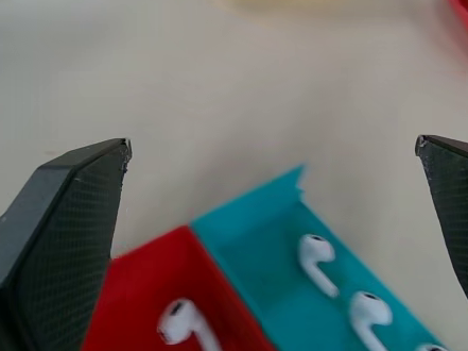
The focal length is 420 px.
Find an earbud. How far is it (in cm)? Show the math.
Location: (315, 250)
Edges: (314, 235), (319, 288)
Size in the image = sqrt((319 - 314)^2 + (288 - 235)^2) = 53 px
Physical size: about 2.5 cm
Distance = focal length * physical size / size in the image = 420 * 2.5 / 53 = 19.8 cm
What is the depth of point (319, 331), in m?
0.189
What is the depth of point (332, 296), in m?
0.200
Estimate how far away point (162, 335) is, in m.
0.177
